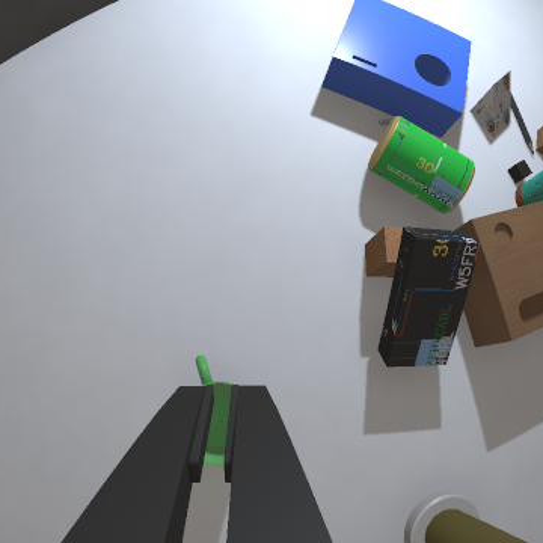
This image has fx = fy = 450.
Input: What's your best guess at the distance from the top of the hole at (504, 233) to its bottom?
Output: Approximately 6 millimeters
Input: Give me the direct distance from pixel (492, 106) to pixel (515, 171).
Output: Approximately 94 millimeters
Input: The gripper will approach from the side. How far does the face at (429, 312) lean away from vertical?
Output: Approximately 53 degrees
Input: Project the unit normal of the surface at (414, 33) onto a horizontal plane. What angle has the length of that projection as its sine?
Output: Approximately 0 degrees
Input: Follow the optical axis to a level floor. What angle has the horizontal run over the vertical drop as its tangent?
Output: Approximately 16 degrees
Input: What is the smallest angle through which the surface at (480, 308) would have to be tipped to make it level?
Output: Approximately 90 degrees
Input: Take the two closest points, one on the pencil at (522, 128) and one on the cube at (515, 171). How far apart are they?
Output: Approximately 43 millimeters
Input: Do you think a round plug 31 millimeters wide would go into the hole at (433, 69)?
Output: Yep
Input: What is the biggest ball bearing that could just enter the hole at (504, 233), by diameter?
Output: Approximately 26 millimeters
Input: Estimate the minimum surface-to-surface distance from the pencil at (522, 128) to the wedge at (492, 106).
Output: Approximately 12 millimeters
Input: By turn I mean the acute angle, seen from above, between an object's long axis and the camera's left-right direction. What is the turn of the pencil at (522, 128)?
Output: Approximately 80 degrees
